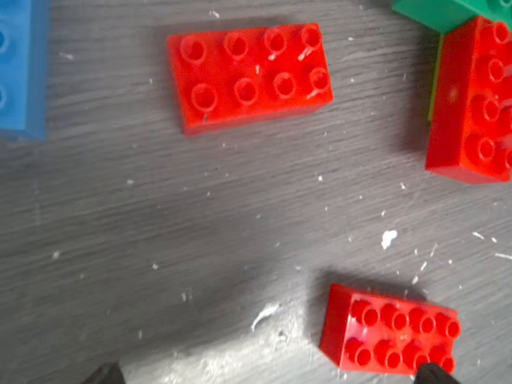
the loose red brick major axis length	64mm
